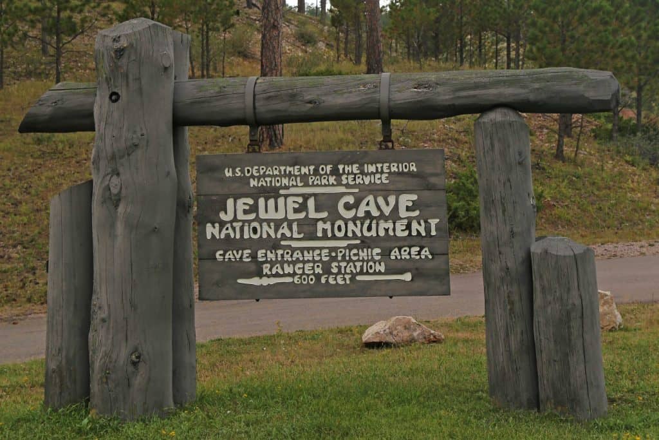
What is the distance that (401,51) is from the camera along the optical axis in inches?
1820

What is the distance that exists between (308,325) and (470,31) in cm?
2690

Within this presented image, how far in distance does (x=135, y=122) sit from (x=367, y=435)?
2424 mm

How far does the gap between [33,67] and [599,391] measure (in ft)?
81.7

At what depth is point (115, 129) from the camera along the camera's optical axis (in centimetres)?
472

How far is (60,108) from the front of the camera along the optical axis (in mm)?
5027

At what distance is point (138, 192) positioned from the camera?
4.69 meters

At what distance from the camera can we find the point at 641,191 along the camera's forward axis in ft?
64.7

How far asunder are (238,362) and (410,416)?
278 centimetres

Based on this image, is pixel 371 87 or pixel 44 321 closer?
pixel 371 87

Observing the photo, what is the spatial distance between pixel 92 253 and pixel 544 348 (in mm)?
3023

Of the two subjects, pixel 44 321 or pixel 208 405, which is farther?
pixel 44 321

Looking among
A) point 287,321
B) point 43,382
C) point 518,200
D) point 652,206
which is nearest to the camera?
point 518,200

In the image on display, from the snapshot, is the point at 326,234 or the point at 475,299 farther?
the point at 475,299

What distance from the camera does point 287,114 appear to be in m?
4.91

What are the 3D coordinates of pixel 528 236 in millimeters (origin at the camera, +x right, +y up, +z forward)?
(1284, -108, 4746)

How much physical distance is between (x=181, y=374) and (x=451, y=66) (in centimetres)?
2709

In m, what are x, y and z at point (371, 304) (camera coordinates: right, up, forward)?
(0.60, -1.22, 10.62)

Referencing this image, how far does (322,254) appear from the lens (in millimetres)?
4910

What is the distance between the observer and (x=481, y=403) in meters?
4.94

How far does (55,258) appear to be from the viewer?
195 inches

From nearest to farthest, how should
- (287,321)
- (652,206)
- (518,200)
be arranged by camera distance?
1. (518,200)
2. (287,321)
3. (652,206)

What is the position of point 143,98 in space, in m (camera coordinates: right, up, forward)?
(-1.20, 0.78, 4.73)
